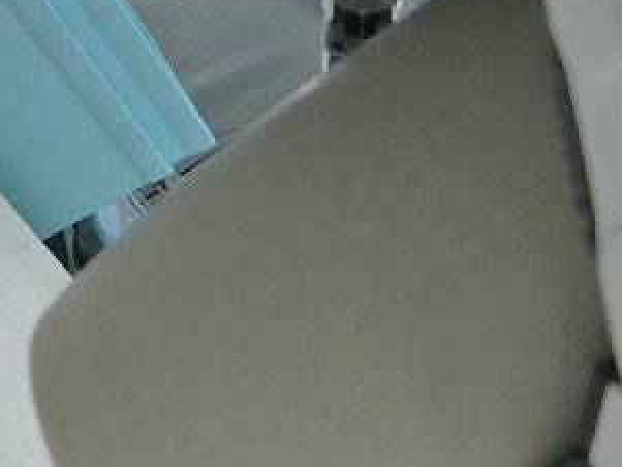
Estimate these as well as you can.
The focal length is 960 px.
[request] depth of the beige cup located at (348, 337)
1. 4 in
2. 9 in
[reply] 1.
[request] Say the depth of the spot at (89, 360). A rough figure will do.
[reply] 5 in
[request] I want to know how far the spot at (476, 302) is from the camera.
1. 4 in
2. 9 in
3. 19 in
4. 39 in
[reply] 1.
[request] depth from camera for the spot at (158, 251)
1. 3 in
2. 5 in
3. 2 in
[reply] 2.
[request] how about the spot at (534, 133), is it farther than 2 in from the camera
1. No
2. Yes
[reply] 2.
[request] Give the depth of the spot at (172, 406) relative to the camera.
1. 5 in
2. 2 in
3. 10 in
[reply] 1.
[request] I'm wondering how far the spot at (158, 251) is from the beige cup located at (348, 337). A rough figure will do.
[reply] 1 in
